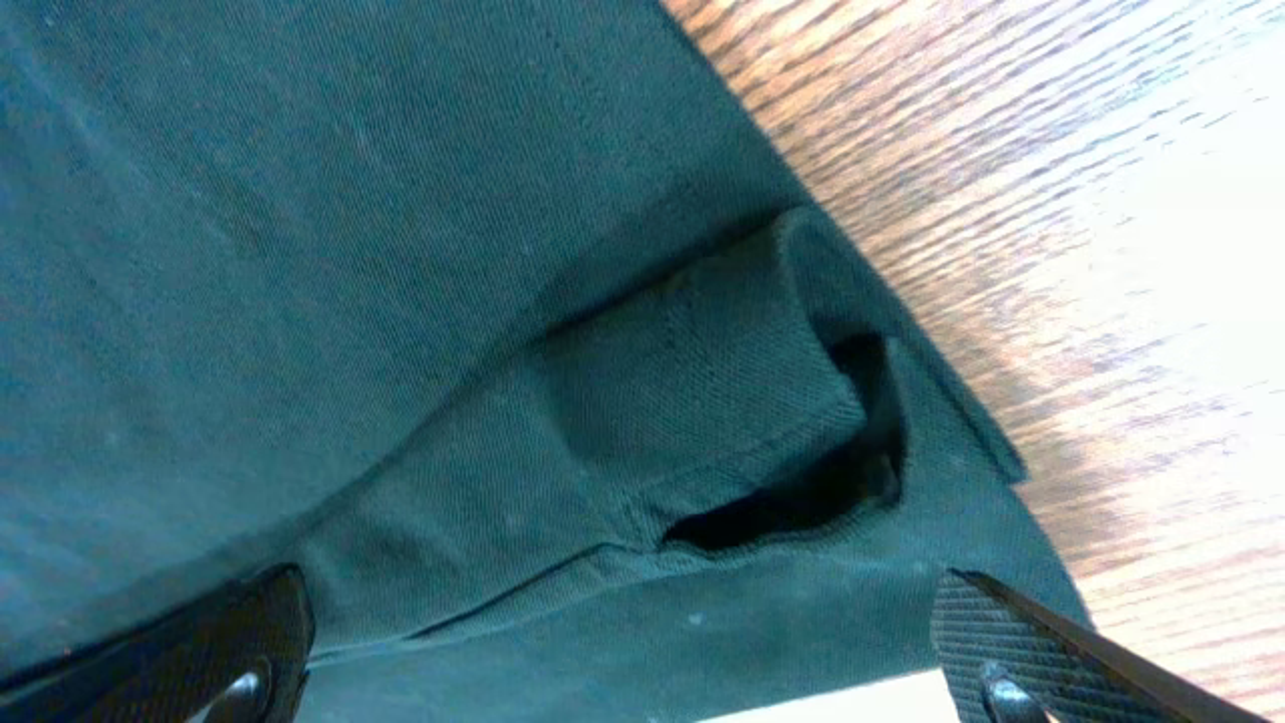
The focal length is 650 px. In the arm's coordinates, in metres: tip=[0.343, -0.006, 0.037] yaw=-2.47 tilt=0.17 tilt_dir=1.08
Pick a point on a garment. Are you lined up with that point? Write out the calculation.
Garment: pixel (462, 342)
Going straight down, the gripper lands at: (667, 447)
Offset right in the picture: about -0.046 m
Offset up in the picture: about 0.013 m
Picture right, in the arm's axes = (cos(yaw), sin(yaw)) = (cos(-2.47), sin(-2.47)) = (-0.783, -0.622)
Picture up, in the arm's axes = (-sin(yaw), cos(yaw)) = (0.622, -0.783)
Move = offset right * picture right + offset up * picture up = -0.046 * (-0.783, -0.622) + 0.013 * (0.622, -0.783) = (0.044, 0.018) m
Goal = tip + move = (0.343, -0.006) + (0.044, 0.018) = (0.387, 0.012) m
Distance to move = sqrt(0.044^2 + 0.018^2) = 0.048 m
Lined up (within 0.02 m)? 0.048 >= 0.02, so no
